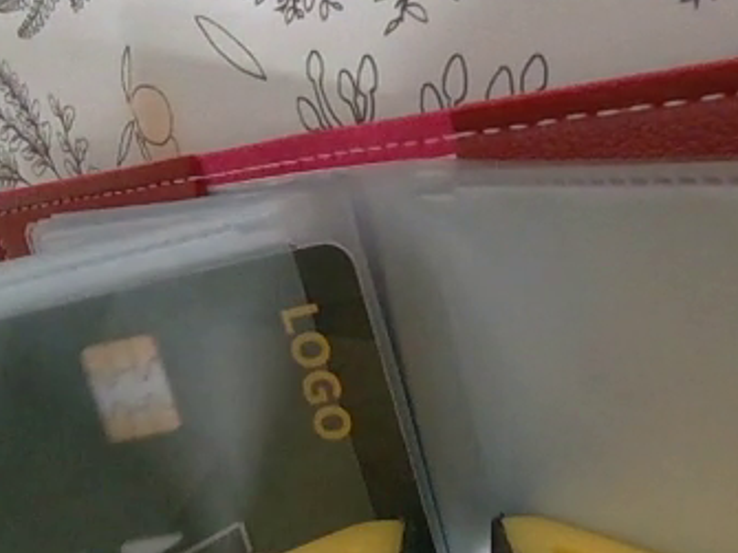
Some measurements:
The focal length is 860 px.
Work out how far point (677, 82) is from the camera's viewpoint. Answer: 6.6 cm
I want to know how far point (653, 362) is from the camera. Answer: 7.2 cm
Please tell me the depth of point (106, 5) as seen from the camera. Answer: 12.4 cm
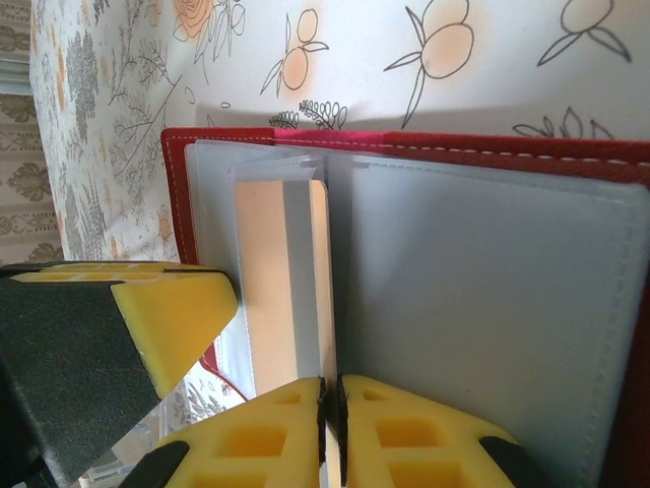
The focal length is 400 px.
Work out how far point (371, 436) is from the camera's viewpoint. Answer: 6.4 cm
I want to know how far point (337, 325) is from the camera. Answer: 9.7 cm
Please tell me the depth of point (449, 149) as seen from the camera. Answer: 7.0 cm
